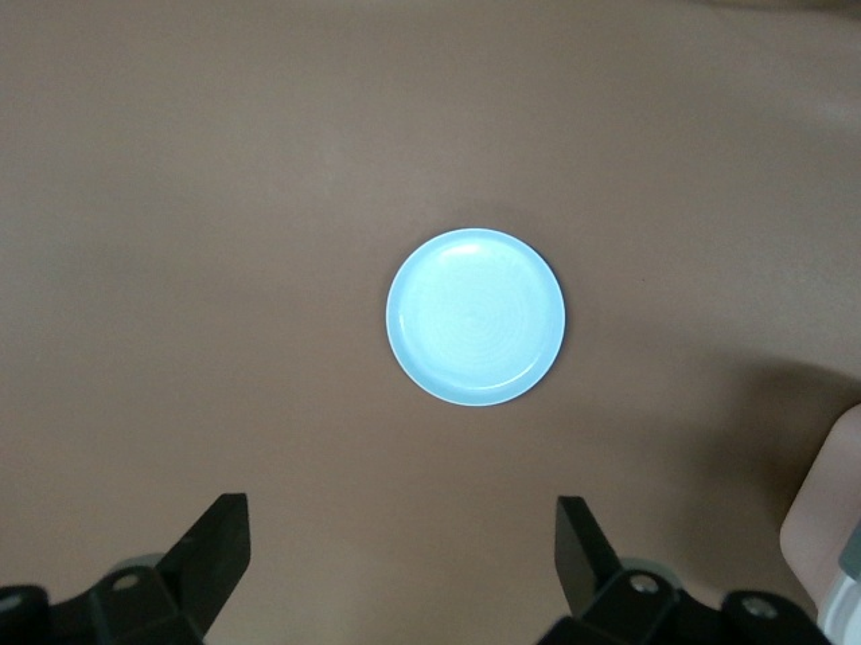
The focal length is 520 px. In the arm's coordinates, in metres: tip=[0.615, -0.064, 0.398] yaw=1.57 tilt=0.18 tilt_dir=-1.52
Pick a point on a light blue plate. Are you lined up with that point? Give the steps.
Light blue plate: at (476, 308)
Going straight down, the gripper lands at: (491, 350)
Error right in the picture: about -0.015 m
Error up in the picture: about 0.044 m
Picture right, in the arm's axes = (cos(yaw), sin(yaw)) = (cos(1.57), sin(1.57)) = (0.001, 1.000)
Picture up, in the arm's axes = (-sin(yaw), cos(yaw)) = (-1.000, 0.001)
Move = error right * picture right + error up * picture up = -0.015 * (0.001, 1.000) + 0.044 * (-1.000, 0.001) = (-0.044, -0.015) m
New position = tip + move = (0.615, -0.064) + (-0.044, -0.015) = (0.571, -0.079) m
Length of the move = sqrt((-0.044)^2 + (-0.015)^2) = 0.046 m
Lined up (within 0.02 m)? 0.046 >= 0.02, so no
